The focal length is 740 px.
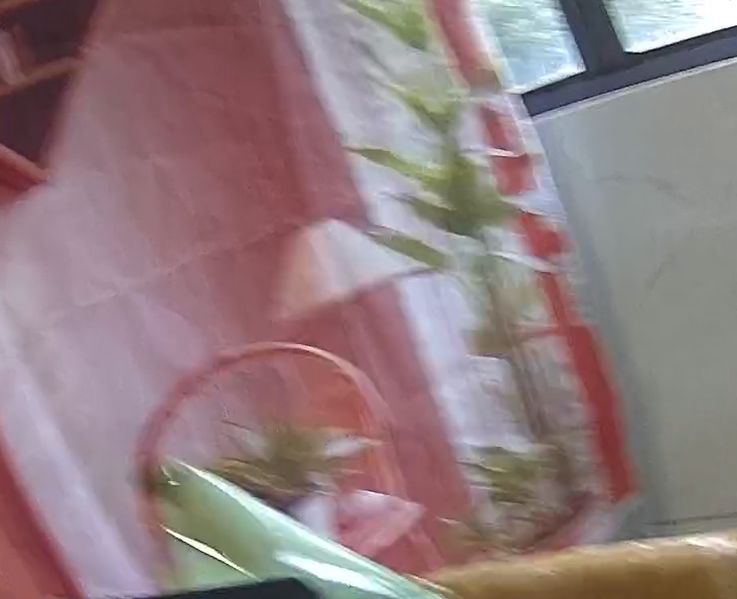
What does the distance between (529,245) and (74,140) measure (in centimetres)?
80.7

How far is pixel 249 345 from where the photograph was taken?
1084 millimetres

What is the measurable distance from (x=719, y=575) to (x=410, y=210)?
97.1 centimetres

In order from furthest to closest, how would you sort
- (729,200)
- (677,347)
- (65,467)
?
(677,347), (729,200), (65,467)

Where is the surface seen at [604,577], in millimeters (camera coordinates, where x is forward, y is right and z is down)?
(350, 121, 139)

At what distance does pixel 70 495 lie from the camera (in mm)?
932

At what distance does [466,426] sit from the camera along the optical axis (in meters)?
1.254

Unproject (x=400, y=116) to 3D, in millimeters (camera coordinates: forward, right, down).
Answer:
(1253, 51, -314)

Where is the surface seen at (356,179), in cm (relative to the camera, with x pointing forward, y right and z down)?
(119.9, -1.9, -19.4)

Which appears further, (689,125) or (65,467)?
(689,125)

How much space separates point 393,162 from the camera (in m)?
1.237

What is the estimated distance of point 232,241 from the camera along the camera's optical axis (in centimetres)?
108.7

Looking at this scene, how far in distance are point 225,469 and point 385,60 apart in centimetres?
72.5

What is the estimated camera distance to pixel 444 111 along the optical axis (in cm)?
129.9

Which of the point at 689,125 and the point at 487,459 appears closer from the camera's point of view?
the point at 487,459

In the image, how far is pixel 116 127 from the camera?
40.14 inches

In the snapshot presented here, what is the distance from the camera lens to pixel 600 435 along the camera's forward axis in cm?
139.4

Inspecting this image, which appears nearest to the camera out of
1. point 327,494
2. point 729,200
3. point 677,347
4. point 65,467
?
point 65,467

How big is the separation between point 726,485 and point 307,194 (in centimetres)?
115.3

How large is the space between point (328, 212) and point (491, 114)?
0.399 metres

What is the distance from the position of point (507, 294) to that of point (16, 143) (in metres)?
0.850

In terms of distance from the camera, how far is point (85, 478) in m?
0.946

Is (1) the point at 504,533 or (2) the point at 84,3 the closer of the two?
(2) the point at 84,3
